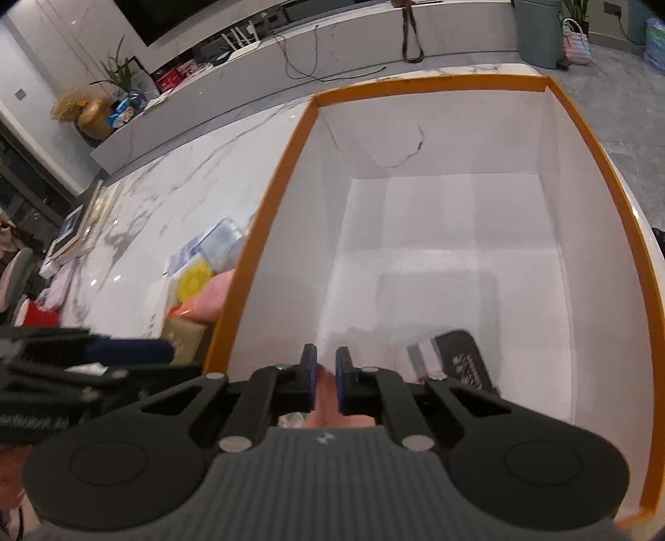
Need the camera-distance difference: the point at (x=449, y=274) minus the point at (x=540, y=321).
1.9 in behind.
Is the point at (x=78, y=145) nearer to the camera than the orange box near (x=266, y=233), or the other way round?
The nearer one is the orange box near (x=266, y=233).
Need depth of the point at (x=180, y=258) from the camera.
14.4 in from the camera.
